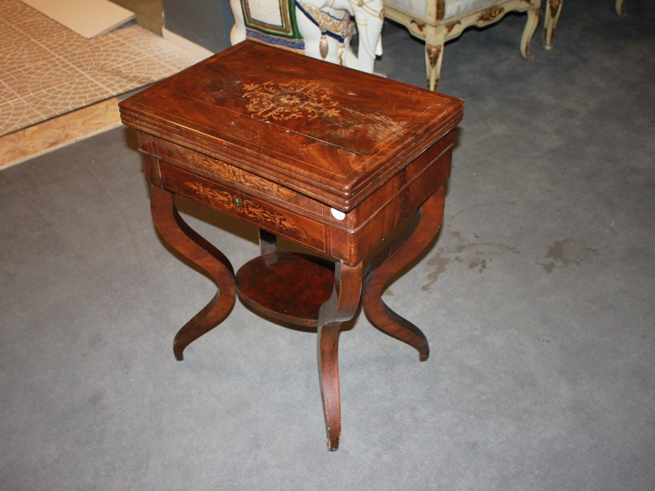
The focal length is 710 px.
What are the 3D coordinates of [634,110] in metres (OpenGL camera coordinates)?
(1.39, 0.61, -3.20)

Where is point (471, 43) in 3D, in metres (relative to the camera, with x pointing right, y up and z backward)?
(0.78, 1.09, -3.82)

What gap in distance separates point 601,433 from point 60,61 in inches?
130

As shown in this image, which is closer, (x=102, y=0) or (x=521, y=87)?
(x=521, y=87)

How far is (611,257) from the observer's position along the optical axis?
244 centimetres

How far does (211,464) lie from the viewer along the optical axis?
6.09ft

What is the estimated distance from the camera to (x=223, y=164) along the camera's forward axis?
1.55 metres

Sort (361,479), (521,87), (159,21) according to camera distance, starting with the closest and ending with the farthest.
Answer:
1. (361,479)
2. (521,87)
3. (159,21)

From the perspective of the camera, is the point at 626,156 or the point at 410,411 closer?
the point at 410,411

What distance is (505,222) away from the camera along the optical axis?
2.61m

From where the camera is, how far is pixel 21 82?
3.65m

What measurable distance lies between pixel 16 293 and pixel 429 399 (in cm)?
143

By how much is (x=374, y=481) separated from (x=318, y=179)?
857mm

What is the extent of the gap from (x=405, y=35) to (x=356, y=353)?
231cm

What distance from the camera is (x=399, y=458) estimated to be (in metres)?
1.86

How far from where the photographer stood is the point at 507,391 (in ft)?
6.61

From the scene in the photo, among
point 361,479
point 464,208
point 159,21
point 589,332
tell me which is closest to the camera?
point 361,479

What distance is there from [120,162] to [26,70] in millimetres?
1188

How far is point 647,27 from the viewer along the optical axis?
3.90m

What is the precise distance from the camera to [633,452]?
1.85 m

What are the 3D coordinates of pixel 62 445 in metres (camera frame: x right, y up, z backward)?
(-0.72, -0.54, -1.92)

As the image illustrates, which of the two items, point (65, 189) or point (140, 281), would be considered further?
point (65, 189)

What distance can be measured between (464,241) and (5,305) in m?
1.59
